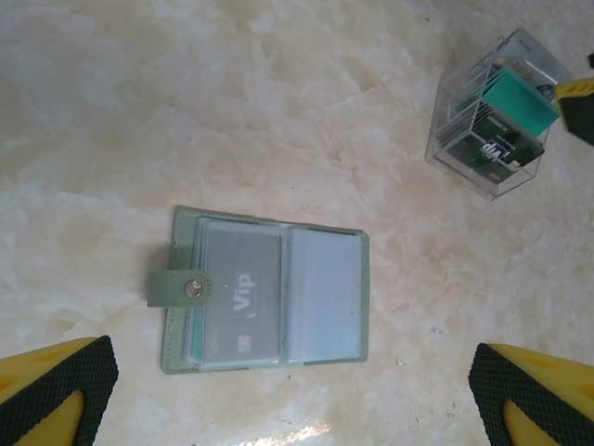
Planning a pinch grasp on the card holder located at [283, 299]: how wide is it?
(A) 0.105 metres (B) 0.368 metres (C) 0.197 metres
(A) 0.105 metres
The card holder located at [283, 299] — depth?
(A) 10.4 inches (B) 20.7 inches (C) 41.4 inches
(A) 10.4 inches
